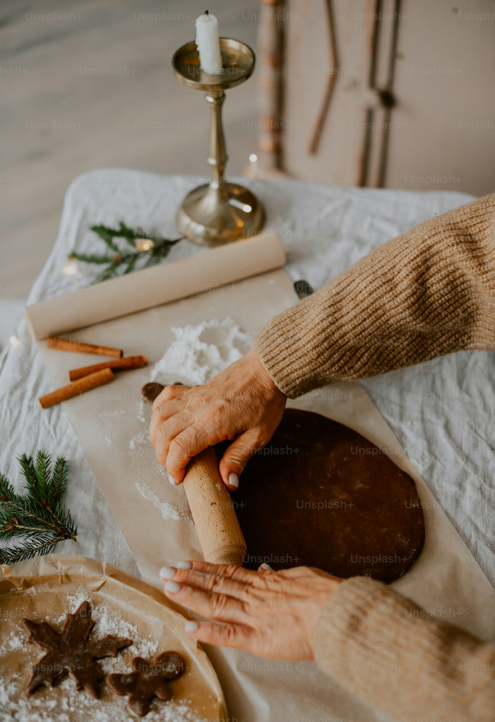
line length the rolled parchment paper at [155, 285] to the wooden rolling pin at [213, 511]: 13.8 in
range to the wooden rolling pin: 34.9 in
depth to the rolled parchment paper: 44.1 in
the star-shaped gingerbread cookie at [72, 650] physical width: 3.8 in
width across the wooden rolling pin: 1.7 in
camera depth of the brown dough at [327, 502]: 36.6 in
the brass candlestick real-world length: 11.0 in
